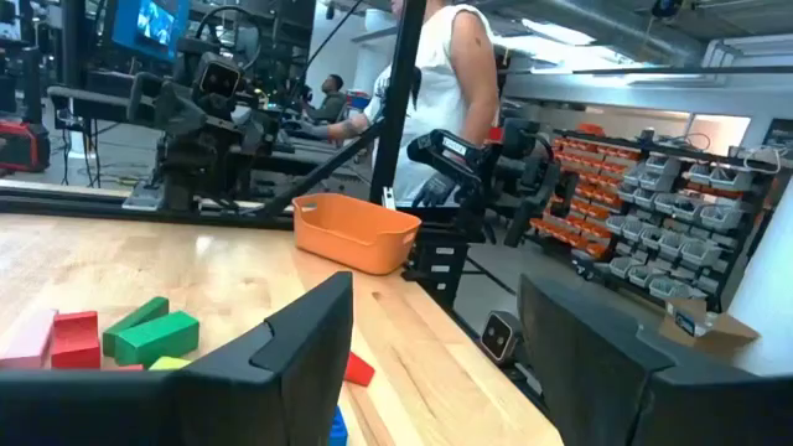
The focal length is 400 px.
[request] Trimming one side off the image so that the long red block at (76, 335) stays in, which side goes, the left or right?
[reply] Right
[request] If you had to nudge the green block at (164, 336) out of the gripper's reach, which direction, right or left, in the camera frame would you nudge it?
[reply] Left
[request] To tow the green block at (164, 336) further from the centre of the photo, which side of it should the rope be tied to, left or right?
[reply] Left
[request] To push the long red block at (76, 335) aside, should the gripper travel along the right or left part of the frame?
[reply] Left
